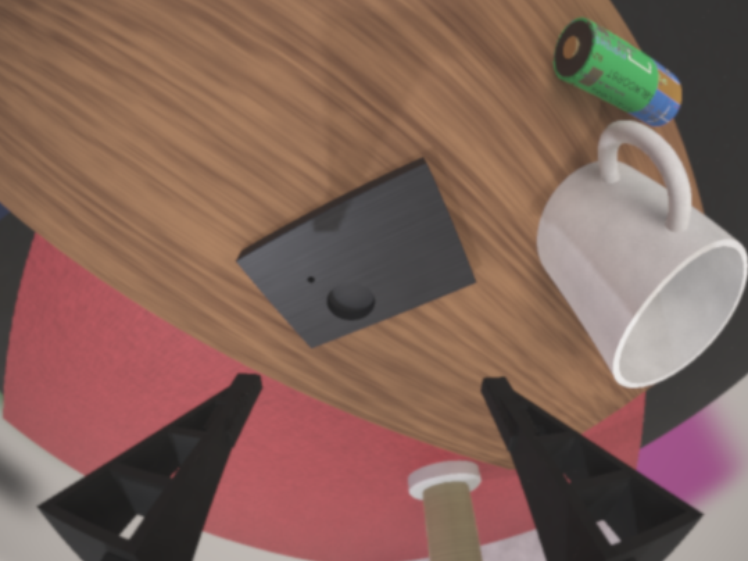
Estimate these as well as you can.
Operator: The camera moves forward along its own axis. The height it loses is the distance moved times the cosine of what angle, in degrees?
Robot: 36
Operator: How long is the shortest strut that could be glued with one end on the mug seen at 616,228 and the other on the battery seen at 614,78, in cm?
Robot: 1.3
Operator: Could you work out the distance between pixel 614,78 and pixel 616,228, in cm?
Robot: 6.6
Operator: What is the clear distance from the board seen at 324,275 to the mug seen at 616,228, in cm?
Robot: 4.3
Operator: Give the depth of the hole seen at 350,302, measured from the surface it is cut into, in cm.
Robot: 0.8
